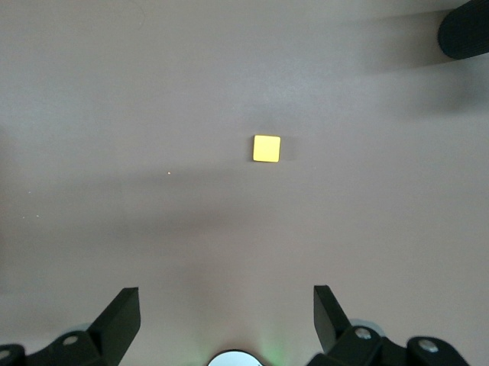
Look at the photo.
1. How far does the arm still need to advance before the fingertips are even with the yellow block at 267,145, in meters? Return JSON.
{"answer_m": 0.422}
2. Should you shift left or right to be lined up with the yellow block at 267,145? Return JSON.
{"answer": "right"}
